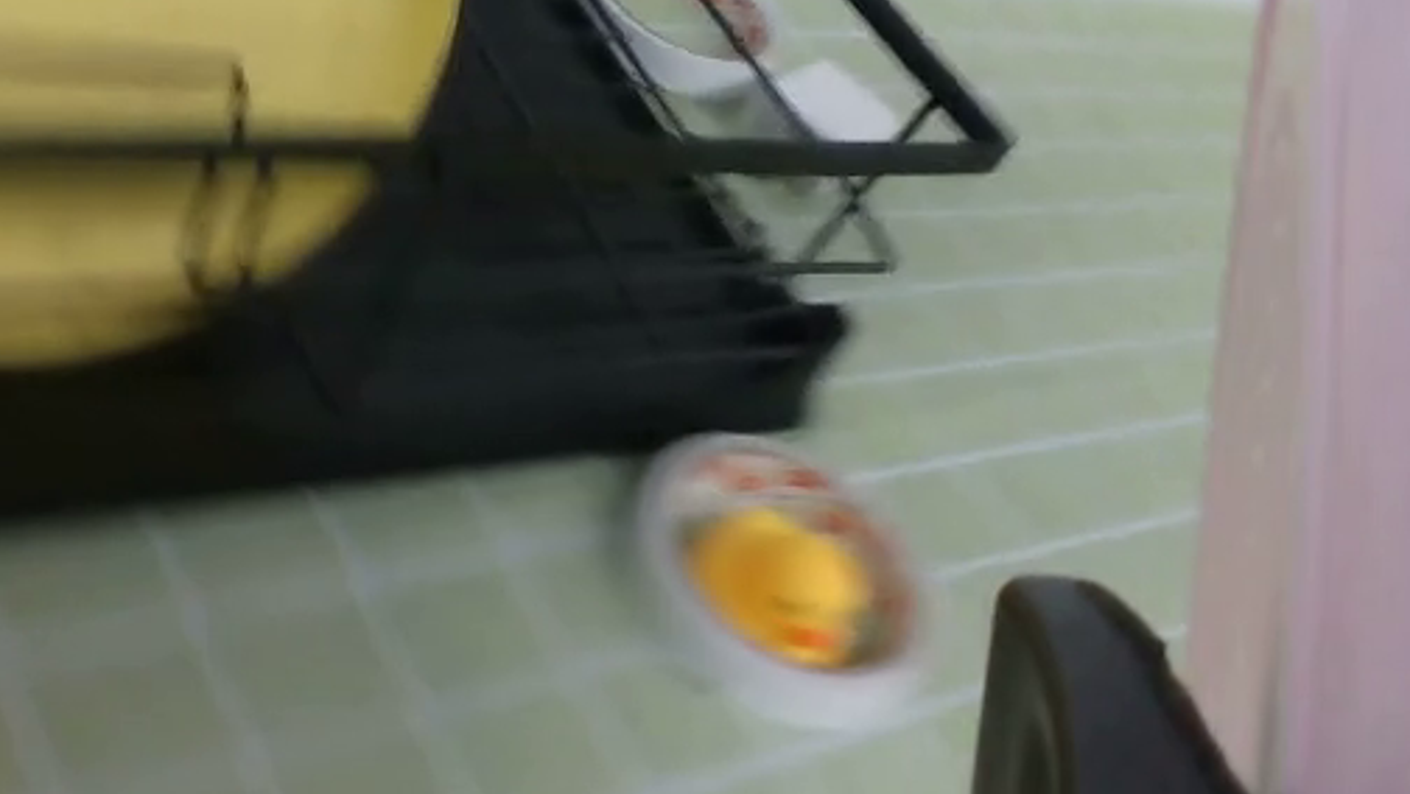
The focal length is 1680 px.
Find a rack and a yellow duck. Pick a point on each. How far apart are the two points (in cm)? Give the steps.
Rack: pixel (549, 280), depth ≈ 56.3 cm
Yellow duck: pixel (787, 588), depth ≈ 49.4 cm
Offset across the image ≈ 11.4 cm
Depth offset = 56.3 − 49.4 = 6.9 cm
Straight-line distance = √(offset across the image² + depth offset²) = √(11.4² + 6.9²) = 13.3 cm
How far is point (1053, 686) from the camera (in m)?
0.096
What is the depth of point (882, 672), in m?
0.514
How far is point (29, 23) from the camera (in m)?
0.418
